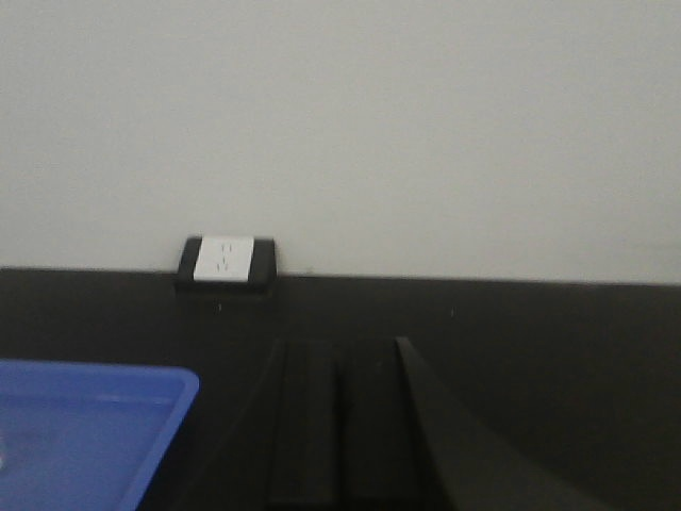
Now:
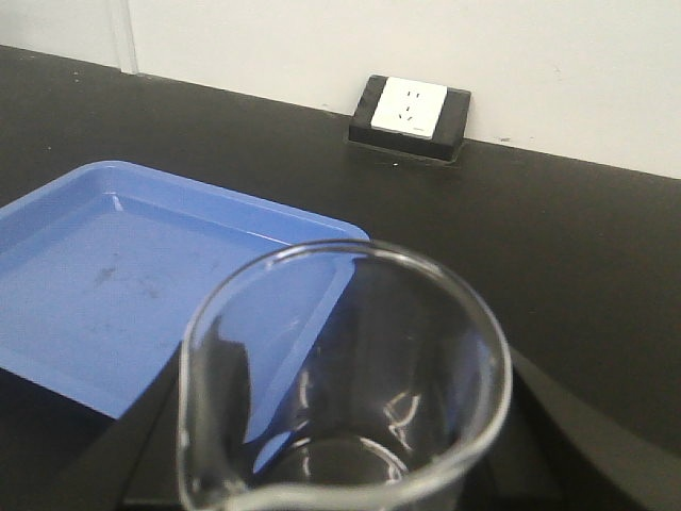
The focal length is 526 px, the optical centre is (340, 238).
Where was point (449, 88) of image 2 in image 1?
[255, 239]
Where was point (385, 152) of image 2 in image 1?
[210, 299]
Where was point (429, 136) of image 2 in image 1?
[245, 279]
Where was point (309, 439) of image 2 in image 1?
out of view
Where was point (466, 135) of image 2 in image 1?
[278, 273]
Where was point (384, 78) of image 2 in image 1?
[199, 238]
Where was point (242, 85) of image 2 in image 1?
[65, 262]
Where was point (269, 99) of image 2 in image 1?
[95, 270]
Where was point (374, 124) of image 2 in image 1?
[196, 277]
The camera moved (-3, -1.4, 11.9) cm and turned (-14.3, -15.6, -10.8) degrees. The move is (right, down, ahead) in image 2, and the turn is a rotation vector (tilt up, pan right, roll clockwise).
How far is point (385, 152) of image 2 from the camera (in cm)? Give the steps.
Same point in image 1: (210, 299)
Lens distortion: small
With the camera's turn undone = (210, 299) rotated by (14.3, 15.6, 10.8) degrees = (359, 156)
Disparity in x = 359 − 385 = -26 px
Pixels from centre = 359 − 340 = 19 px
Depth = (focal length × move right − pixels from centre × move ahead) / disparity = (526 × (-3) − 19 × 11.9) / (-26) = (-1578 − 226.1) / (-26) = -1804.1 / (-26) = 69.4 cm
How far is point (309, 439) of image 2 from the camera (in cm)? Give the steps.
Same point in image 1: out of view, so can't triangulate
Depth by eye ≈ 11.8 cm
